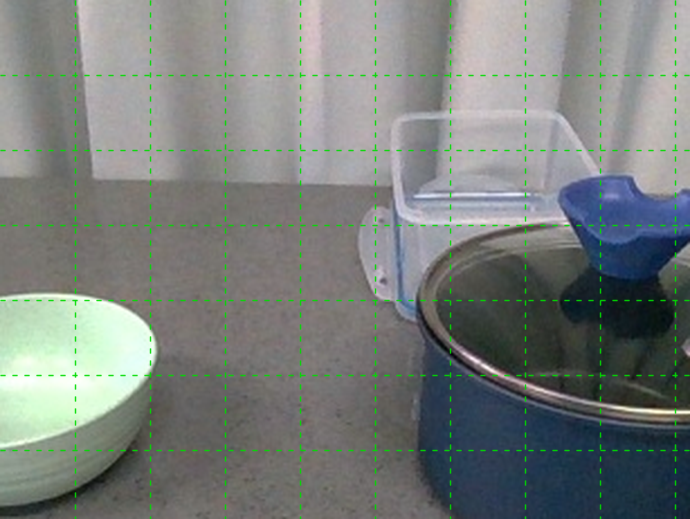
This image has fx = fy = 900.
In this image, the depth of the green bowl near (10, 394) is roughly 45 cm.
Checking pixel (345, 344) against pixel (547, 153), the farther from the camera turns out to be pixel (547, 153).
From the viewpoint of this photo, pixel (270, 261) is 63 cm away.
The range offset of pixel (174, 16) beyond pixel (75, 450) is 36 cm.
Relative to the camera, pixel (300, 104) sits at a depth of 76 cm.
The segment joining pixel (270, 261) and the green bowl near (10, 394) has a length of 23 cm.
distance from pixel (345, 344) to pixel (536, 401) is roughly 22 cm
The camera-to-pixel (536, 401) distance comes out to 32 cm.
